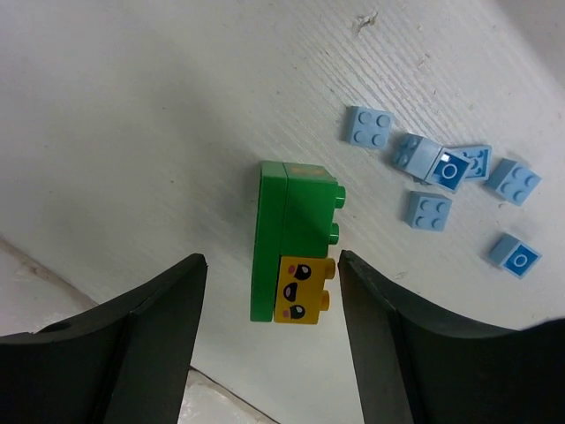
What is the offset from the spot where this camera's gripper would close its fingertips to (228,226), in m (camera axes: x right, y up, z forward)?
(-0.021, 0.013, 0.016)

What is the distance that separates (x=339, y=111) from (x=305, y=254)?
2.54 inches

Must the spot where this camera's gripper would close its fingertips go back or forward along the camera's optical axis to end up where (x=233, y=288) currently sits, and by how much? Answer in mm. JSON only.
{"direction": "forward", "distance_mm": 28}

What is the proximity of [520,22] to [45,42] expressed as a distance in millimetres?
193

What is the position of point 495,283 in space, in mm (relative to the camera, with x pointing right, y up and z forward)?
(114, -37, 186)

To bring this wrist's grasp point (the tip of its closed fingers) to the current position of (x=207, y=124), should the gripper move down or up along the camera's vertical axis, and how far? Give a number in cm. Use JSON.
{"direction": "up", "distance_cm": 5.8}

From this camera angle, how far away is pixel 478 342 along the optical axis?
0.141 feet

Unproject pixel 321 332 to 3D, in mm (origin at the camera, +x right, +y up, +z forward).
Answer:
(20, -64, 189)

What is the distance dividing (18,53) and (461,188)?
0.20 meters

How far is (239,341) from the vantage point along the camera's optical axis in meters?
0.19

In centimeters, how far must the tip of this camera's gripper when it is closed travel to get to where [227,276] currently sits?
3.6

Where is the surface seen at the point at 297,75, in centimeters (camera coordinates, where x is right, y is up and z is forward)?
(0.6, 5.8, 14.6)

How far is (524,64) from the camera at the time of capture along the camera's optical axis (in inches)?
5.88

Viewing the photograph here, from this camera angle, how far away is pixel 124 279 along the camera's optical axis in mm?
171

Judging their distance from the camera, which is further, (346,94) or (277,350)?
(277,350)

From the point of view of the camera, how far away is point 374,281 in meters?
0.10

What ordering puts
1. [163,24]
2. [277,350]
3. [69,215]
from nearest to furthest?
[163,24]
[69,215]
[277,350]

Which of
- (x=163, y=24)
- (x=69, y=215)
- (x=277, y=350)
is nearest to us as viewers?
(x=163, y=24)

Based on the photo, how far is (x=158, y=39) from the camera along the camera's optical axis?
13.8cm

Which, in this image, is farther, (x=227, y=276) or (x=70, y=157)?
(x=227, y=276)

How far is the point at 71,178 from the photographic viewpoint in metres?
0.15

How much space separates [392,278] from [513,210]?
2.70 inches

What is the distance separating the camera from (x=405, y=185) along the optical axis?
0.539 ft

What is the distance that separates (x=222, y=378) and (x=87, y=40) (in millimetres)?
177

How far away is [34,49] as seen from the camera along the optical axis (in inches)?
5.35
